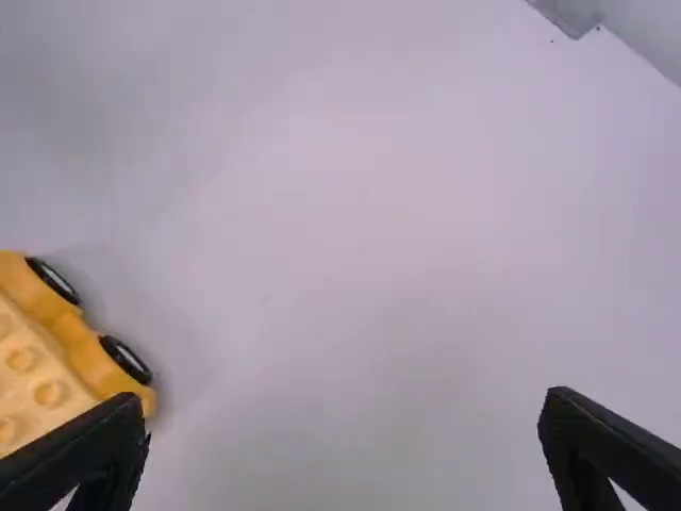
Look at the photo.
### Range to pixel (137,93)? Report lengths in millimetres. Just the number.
232

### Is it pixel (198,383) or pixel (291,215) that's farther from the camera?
pixel (291,215)

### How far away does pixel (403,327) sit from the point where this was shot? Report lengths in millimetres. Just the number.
205

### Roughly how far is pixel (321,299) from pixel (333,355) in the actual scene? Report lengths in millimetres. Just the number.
27

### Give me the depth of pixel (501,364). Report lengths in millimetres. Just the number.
205

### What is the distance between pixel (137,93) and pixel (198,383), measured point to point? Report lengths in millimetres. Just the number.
164

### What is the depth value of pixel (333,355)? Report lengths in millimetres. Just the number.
197

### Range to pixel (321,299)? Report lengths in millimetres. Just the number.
205

